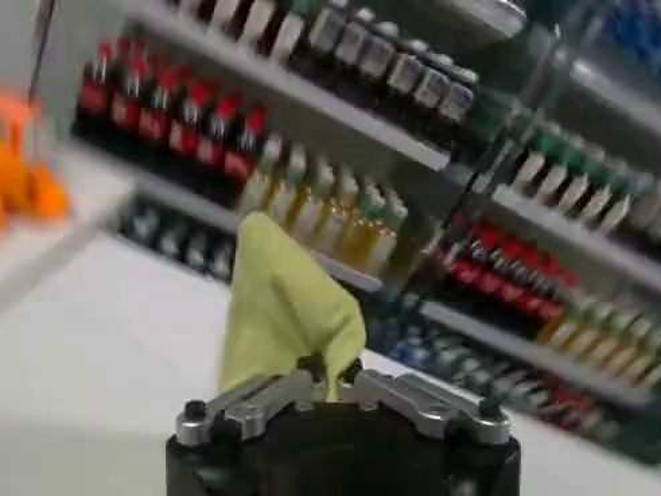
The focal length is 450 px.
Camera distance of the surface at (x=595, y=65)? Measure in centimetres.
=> Approximately 113.5 cm
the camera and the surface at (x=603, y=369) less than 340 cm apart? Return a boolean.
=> True
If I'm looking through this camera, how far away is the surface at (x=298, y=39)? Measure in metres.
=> Approximately 1.027 m
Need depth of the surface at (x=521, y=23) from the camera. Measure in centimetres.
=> Approximately 107.0 cm
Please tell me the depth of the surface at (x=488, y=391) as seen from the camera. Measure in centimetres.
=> Approximately 135.6 cm
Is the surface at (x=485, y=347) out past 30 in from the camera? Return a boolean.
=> True
